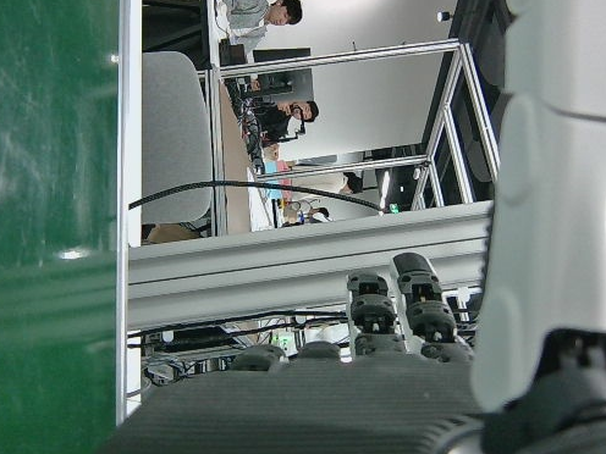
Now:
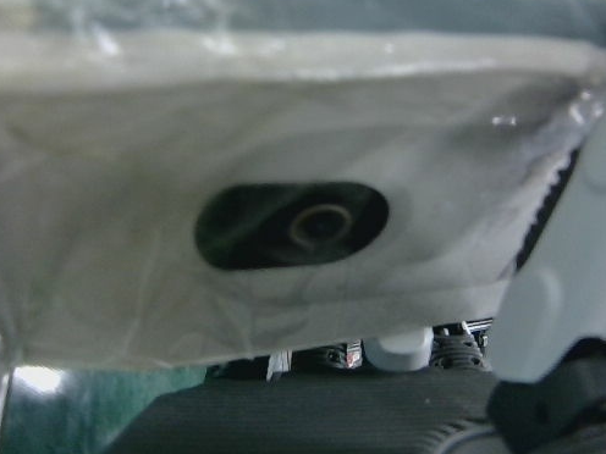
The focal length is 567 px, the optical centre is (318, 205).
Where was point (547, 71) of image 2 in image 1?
out of view
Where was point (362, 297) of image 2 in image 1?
out of view
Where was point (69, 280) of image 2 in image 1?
out of view
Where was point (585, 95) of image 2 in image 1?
out of view
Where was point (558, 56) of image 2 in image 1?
out of view
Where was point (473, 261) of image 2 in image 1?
out of view
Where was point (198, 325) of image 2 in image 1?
out of view
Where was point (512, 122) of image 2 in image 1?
out of view
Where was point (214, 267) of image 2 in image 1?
out of view
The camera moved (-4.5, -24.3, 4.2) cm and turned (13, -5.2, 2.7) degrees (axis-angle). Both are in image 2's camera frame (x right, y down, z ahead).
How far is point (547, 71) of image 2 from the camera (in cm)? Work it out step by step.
Same point in image 1: out of view, so can't triangulate
Depth ≈ 11.5 cm
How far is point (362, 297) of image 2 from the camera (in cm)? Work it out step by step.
Same point in image 1: out of view, so can't triangulate
Depth ≈ 17.3 cm
